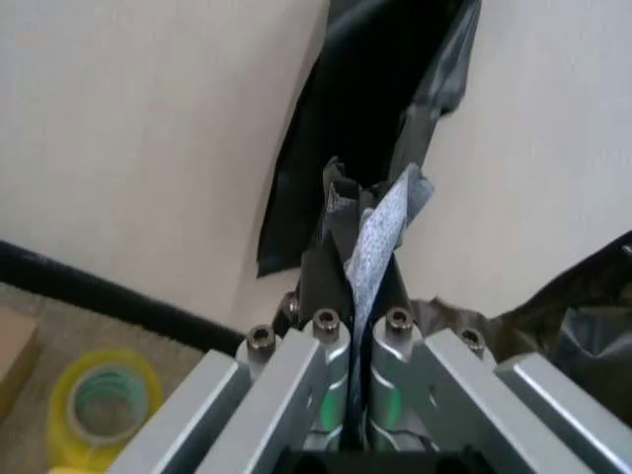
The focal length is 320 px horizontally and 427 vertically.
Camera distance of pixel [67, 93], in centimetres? 37.5
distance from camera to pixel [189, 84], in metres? 0.389
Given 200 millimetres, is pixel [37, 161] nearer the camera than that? no
